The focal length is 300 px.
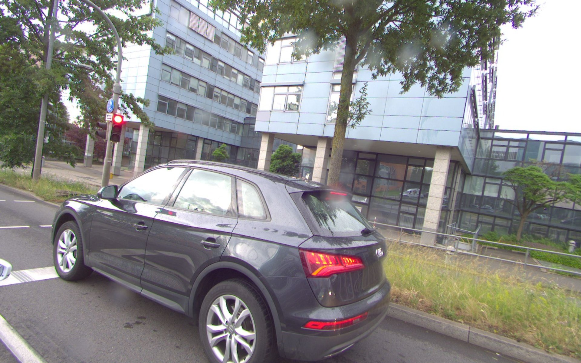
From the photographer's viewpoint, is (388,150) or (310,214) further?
(388,150)

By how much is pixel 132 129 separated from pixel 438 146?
4317 cm

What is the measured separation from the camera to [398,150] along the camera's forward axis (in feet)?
66.9

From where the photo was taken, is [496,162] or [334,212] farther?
[496,162]

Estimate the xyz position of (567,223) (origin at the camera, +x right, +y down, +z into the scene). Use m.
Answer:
(22.40, 2.67, 24.23)

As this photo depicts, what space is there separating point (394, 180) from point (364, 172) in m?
3.99

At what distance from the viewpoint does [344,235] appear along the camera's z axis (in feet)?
10.4

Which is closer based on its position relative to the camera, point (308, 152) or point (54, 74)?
point (54, 74)

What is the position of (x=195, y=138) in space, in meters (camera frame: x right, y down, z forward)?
(-13.47, -6.89, 41.59)

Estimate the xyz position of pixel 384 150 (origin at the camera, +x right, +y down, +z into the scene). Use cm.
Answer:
(667, -273, 2158)

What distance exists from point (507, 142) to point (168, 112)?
3891 cm

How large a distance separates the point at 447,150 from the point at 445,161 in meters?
0.55

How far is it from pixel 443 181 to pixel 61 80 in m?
17.9

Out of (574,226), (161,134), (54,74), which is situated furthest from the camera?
(161,134)

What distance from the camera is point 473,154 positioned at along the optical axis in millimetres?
25806

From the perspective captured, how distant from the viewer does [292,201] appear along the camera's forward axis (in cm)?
242

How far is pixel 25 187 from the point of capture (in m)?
11.4

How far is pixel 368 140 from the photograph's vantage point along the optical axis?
59.9ft

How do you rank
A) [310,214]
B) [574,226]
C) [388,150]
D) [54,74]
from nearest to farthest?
1. [310,214]
2. [54,74]
3. [388,150]
4. [574,226]

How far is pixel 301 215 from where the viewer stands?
237 centimetres

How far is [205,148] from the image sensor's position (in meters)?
41.1

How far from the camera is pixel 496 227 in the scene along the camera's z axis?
88.5ft

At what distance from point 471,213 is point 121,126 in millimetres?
29300
